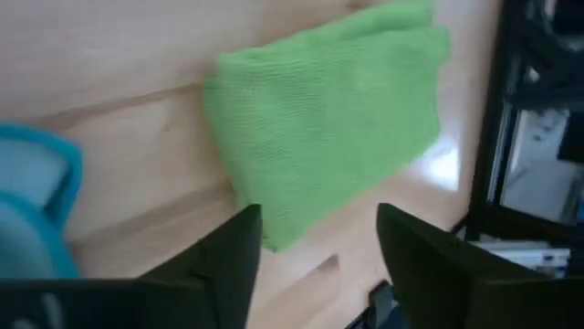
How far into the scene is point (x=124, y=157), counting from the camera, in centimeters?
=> 11.7
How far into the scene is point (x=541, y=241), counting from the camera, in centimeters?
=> 33.8
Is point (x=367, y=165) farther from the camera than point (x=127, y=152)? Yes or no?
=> Yes
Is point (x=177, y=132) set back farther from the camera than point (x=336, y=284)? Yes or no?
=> No
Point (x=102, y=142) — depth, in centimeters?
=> 11.1
